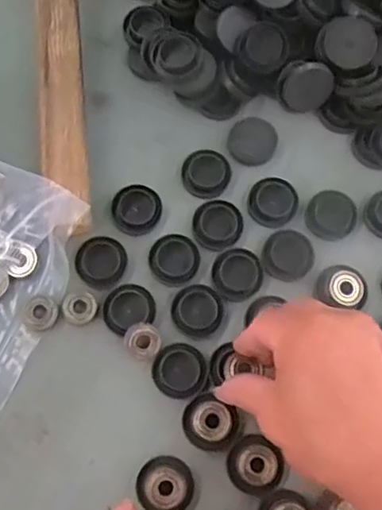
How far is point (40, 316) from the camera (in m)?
0.356
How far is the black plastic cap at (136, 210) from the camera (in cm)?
37.9
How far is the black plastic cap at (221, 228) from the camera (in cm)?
37.7
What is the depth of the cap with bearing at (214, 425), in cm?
33.6
